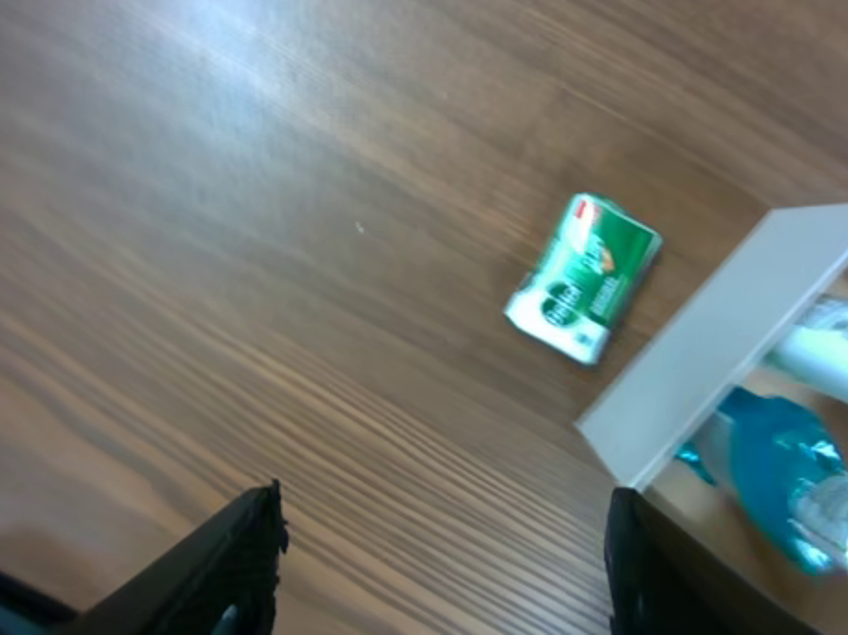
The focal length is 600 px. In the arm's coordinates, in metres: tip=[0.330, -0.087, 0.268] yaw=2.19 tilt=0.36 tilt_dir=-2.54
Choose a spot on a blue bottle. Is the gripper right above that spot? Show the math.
Blue bottle: pixel (765, 453)
Spot straight below the gripper: (443, 316)
Error right in the image ≈ 0.148 m
Error up in the image ≈ -0.049 m
Image right, in the arm's axes = (cos(yaw), sin(yaw)) = (cos(2.19), sin(2.19)) = (-0.580, 0.814)
Image up, in the arm's axes = (-sin(yaw), cos(yaw)) = (-0.814, -0.580)
Move = error right × image right + error up × image up = 0.148 × (-0.580, 0.814) + (-0.049) × (-0.814, -0.580) = (-0.046, 0.149) m
New position = tip + move = (0.330, -0.087) + (-0.046, 0.149) = (0.284, 0.062) m
Length of the move = √((-0.046)² + 0.149²) = 0.156 m
Lined up (within 0.02 m)? 0.156 ≥ 0.02, so no
